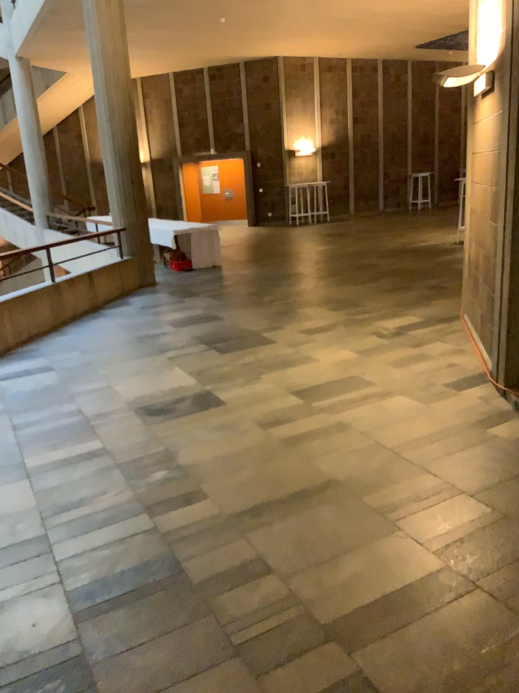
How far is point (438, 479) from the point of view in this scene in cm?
291

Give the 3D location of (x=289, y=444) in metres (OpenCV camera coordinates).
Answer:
(0.18, 0.62, 3.42)

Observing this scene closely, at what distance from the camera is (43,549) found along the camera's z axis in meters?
2.58

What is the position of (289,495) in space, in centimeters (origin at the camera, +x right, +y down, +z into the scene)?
(15, 78, 288)

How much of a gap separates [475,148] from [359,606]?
3.72 metres

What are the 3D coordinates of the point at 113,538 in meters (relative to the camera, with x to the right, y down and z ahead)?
(-0.66, 0.90, 2.62)

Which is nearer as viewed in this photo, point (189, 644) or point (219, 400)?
point (189, 644)

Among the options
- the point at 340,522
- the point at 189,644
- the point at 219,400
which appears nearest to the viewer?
the point at 189,644

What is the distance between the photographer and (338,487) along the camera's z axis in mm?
2912

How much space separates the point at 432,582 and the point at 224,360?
3.05 m

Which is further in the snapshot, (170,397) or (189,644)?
(170,397)

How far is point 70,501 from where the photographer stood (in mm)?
2957

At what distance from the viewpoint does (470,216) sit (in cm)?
493

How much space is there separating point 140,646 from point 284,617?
51 cm

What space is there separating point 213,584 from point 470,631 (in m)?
0.95

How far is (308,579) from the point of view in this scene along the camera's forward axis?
2.26 metres

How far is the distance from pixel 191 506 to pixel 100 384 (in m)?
2.10

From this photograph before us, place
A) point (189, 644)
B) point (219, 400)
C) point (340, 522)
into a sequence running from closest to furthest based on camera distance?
point (189, 644) → point (340, 522) → point (219, 400)

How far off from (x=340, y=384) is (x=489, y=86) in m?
2.33

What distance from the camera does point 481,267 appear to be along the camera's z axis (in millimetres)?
4594

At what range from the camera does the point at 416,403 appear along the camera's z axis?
386cm

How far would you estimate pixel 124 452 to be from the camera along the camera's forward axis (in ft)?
11.3
